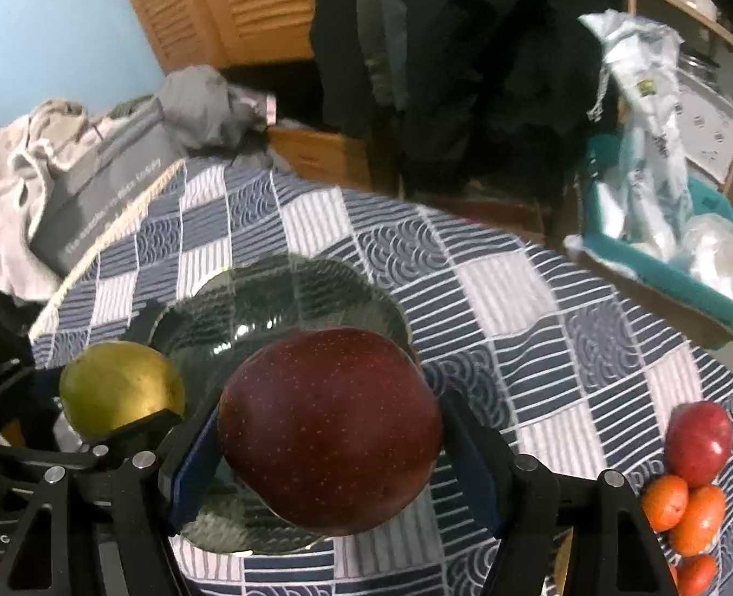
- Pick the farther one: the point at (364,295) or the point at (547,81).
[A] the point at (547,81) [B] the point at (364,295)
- [A] the point at (547,81)
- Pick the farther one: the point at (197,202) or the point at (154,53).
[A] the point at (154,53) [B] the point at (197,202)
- [A] the point at (154,53)
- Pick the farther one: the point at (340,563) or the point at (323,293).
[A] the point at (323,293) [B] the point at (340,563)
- [A] the point at (323,293)
